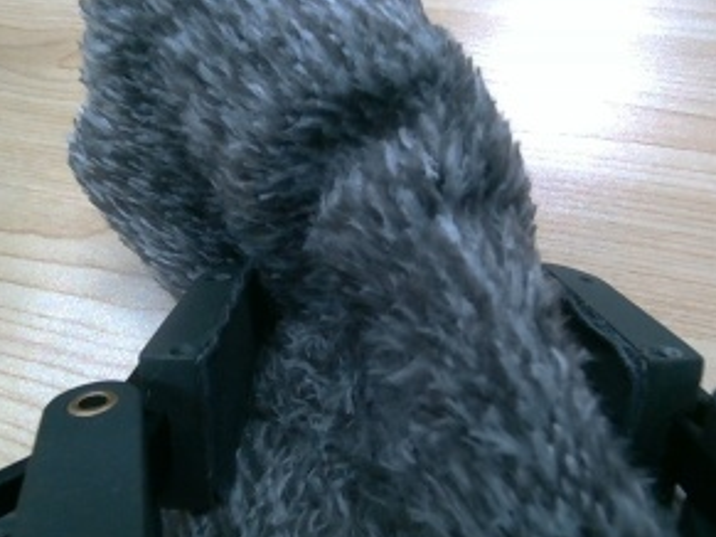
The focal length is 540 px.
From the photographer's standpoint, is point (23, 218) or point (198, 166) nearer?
point (198, 166)

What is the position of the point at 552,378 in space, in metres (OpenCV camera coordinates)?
(0.022, 0.013, 0.061)

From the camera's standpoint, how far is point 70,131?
0.153m

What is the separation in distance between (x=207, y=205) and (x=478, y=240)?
46 mm

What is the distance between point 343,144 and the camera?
0.078 meters

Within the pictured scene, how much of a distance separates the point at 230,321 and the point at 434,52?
0.049m

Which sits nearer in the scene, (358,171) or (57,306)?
(358,171)

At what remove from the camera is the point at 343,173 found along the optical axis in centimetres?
7.7

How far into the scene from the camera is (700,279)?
0.118m

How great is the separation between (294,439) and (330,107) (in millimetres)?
47

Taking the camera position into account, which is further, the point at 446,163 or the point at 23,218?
the point at 23,218

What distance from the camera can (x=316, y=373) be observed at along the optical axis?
79 millimetres

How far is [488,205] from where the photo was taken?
2.96 inches

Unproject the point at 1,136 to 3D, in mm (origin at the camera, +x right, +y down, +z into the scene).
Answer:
(-104, -38, 154)

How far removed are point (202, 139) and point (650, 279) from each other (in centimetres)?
9.8

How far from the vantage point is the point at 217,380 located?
7.0 centimetres

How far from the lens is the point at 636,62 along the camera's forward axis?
15.6cm

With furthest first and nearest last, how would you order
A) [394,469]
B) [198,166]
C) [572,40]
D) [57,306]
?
[572,40] > [57,306] > [198,166] > [394,469]

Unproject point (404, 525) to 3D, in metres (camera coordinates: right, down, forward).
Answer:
(0.005, 0.030, 0.063)

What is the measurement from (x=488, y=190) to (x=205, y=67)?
46 millimetres

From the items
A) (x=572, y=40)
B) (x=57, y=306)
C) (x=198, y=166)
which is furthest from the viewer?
(x=572, y=40)

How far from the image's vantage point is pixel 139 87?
3.41 inches
